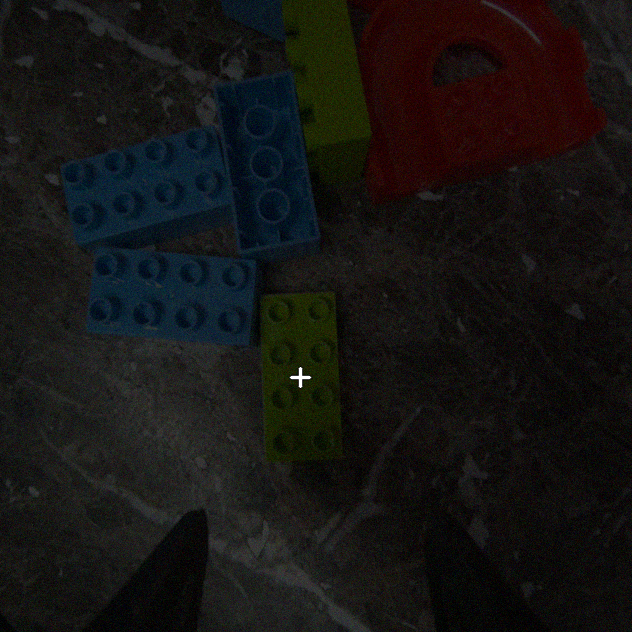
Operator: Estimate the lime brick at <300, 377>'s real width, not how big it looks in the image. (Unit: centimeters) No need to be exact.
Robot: 3
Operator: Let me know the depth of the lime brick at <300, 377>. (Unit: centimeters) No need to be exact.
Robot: 14
